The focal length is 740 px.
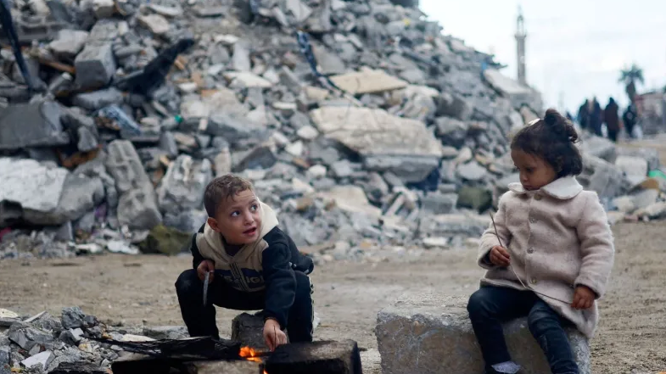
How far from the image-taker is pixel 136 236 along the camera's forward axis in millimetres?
9967

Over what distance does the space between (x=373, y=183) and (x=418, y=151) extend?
107 centimetres

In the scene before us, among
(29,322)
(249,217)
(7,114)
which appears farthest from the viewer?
(7,114)

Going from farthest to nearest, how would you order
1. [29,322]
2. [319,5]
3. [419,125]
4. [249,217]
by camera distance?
[319,5] > [419,125] > [29,322] > [249,217]

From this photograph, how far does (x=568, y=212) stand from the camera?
11.1 feet

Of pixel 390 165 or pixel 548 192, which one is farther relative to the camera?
pixel 390 165

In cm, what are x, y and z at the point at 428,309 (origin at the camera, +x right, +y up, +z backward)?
(49, -63, -381)

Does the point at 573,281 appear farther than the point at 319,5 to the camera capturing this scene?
No

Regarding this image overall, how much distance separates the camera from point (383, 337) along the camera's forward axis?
12.3ft

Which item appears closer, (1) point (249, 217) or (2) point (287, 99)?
(1) point (249, 217)

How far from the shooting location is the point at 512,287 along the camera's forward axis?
3472 mm

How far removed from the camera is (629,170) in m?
14.2

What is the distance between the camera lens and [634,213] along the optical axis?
38.7ft

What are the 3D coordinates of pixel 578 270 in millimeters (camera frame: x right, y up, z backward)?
(1094, -375, -3351)

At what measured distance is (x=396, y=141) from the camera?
12231mm

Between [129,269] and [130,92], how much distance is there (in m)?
4.50

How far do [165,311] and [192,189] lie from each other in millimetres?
4198

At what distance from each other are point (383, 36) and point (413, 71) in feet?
4.86

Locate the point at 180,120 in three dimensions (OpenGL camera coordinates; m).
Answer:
(-2.41, 1.05, -11.56)

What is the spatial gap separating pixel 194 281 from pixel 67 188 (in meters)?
7.11

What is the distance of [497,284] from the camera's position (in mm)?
3514

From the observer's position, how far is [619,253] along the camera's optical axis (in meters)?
8.75

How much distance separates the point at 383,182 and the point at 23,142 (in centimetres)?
547
